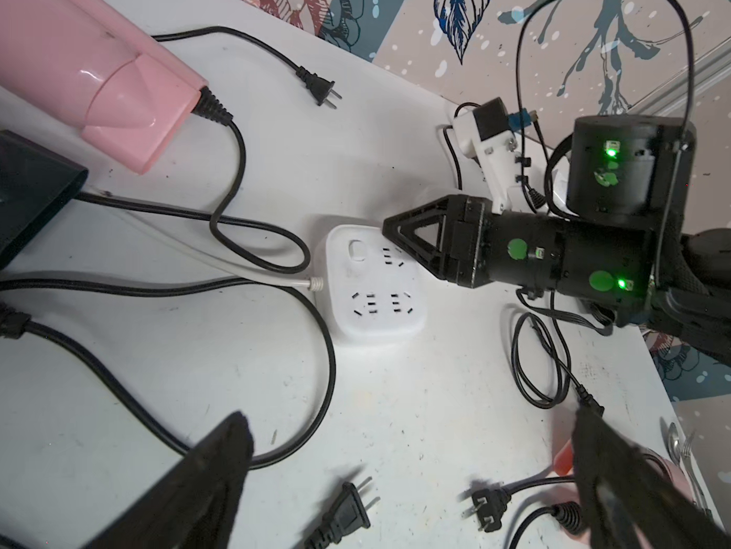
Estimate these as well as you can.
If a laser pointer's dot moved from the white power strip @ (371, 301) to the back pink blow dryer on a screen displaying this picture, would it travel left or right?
left

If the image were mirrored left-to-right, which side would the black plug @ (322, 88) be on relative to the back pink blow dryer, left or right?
left

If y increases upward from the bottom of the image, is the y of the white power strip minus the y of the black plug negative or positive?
negative

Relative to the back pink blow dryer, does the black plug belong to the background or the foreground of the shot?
the background

